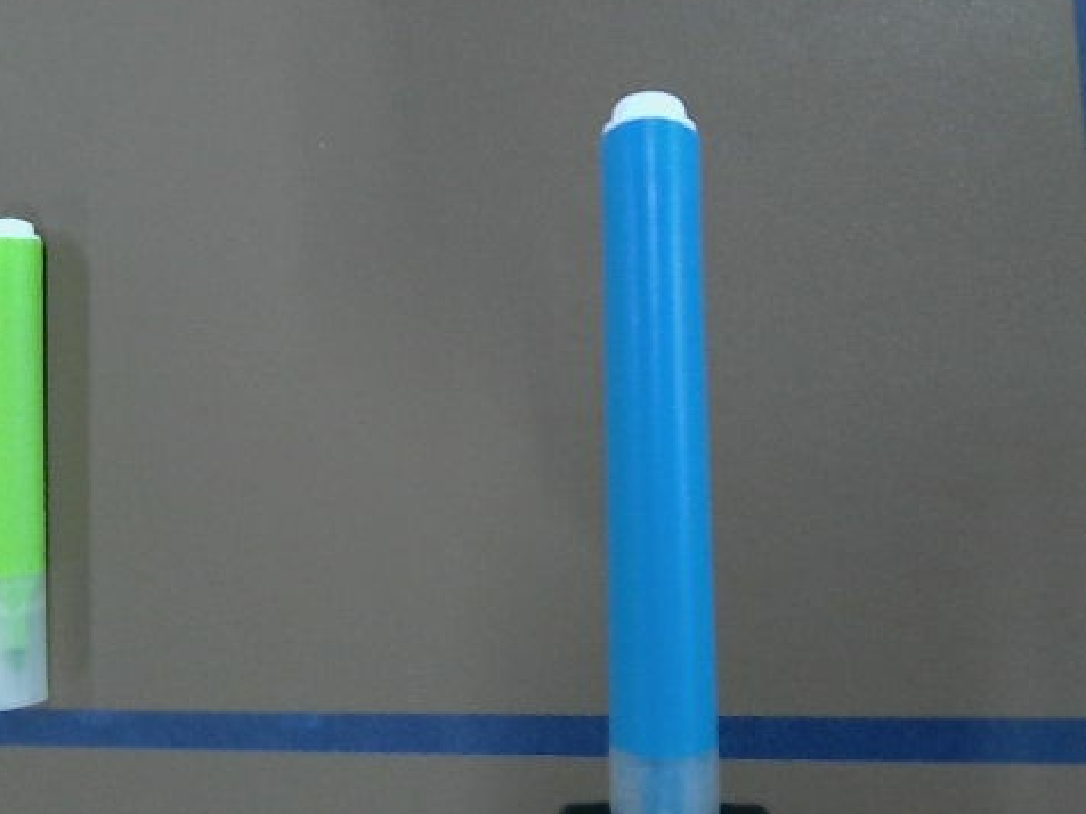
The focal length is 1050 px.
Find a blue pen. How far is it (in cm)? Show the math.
Location: (660, 564)
Opposite edges: (611, 468), (709, 467)
Span in the image = √((709 - 611)² + (468 - 467)²) = 98 px
True span ≈ 1.4 cm
Distance = focal length × true span / span in the image = 1050 × 1.4 / 98 = 15.0 cm
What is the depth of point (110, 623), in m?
0.29
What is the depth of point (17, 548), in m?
0.28
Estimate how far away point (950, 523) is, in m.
0.24
